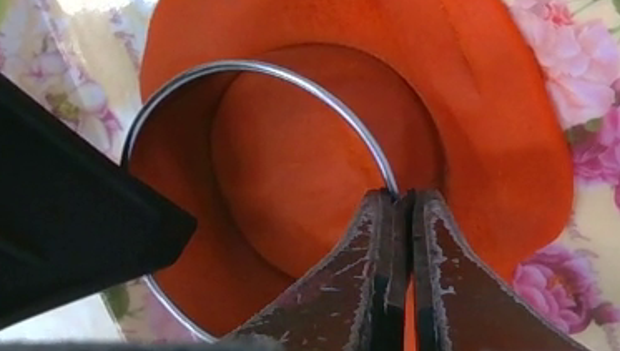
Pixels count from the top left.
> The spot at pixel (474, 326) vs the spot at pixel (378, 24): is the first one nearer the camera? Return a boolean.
True
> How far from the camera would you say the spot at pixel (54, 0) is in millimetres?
Approximately 212 millimetres
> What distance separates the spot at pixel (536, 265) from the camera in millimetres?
Approximately 171 millimetres
